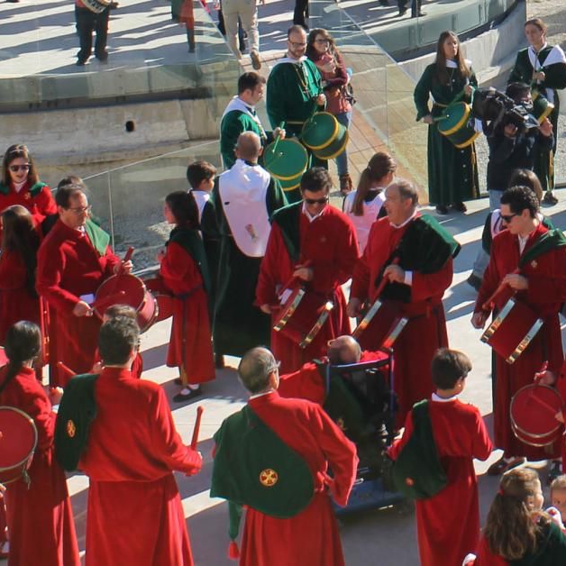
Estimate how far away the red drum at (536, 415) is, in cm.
705.5
